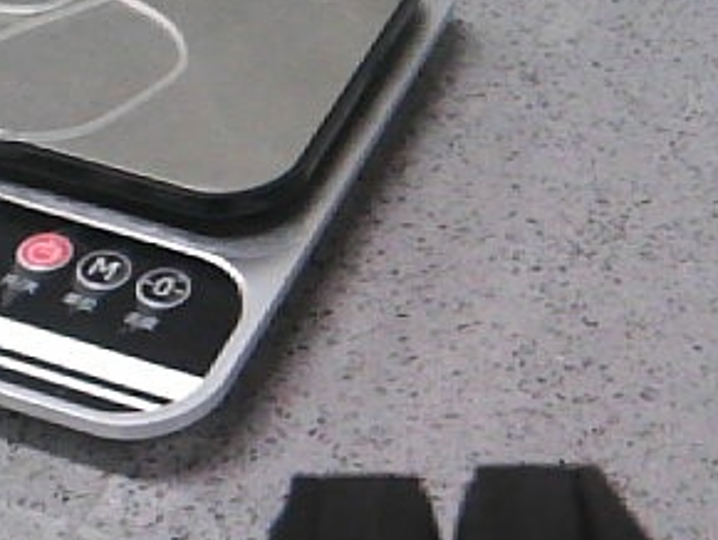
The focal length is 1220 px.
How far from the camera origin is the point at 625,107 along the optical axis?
37.6cm

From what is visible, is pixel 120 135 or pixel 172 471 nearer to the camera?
pixel 172 471

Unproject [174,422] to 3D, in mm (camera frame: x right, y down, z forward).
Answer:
(-37, 31, 252)

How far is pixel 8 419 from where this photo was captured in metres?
0.275

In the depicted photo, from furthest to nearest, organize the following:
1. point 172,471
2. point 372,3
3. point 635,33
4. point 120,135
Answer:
point 635,33, point 372,3, point 120,135, point 172,471

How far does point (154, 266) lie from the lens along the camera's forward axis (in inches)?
11.07

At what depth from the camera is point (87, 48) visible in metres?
0.318

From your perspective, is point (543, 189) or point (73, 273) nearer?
point (73, 273)

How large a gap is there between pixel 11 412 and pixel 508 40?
207 millimetres

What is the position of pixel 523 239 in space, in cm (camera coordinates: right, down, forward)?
(4.5, -0.8, 32.9)

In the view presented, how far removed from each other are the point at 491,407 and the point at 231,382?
6.3 centimetres

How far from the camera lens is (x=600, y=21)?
16.26 inches

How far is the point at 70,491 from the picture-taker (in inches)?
10.34

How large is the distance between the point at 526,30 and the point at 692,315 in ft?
0.443

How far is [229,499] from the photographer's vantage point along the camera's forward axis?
0.863ft

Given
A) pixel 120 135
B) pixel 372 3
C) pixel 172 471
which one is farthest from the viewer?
pixel 372 3

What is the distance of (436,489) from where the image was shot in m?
0.267

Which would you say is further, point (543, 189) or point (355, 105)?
point (543, 189)

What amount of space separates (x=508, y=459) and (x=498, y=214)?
8.5cm

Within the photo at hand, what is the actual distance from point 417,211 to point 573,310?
0.174 feet

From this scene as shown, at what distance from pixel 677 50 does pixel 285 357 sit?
0.622ft

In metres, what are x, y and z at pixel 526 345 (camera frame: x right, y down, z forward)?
(0.041, 0.019, 0.300)

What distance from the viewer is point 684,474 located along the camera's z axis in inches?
10.77
